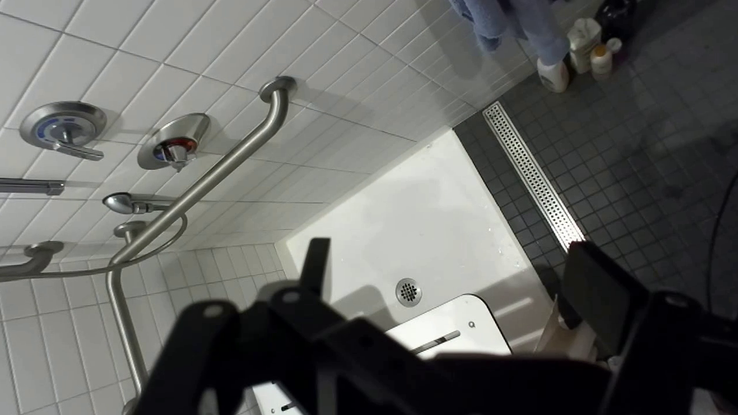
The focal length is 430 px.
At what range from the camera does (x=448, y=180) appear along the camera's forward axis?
1.754m

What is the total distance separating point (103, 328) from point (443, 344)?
0.995 meters

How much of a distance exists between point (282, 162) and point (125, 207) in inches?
17.56

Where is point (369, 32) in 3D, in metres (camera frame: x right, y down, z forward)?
(0.002, -0.378, 0.918)

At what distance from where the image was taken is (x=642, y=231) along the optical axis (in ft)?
4.539

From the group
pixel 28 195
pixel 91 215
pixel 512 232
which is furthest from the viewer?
pixel 512 232

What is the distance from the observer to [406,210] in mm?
1849

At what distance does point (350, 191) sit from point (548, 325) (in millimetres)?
988

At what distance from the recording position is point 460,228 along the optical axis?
172.6cm

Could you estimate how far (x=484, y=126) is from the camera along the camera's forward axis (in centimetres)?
169.1

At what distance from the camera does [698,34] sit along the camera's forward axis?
1287 mm

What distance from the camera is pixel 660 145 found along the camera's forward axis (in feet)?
4.427

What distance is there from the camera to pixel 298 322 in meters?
0.103

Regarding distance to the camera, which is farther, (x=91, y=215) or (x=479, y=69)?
(x=479, y=69)

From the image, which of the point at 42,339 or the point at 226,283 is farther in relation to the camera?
the point at 226,283

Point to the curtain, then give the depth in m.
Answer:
(570,340), 1.245 m

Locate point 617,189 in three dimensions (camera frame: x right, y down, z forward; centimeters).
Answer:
(83.1, -6.1, 142.3)

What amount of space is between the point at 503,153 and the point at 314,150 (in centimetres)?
75.8
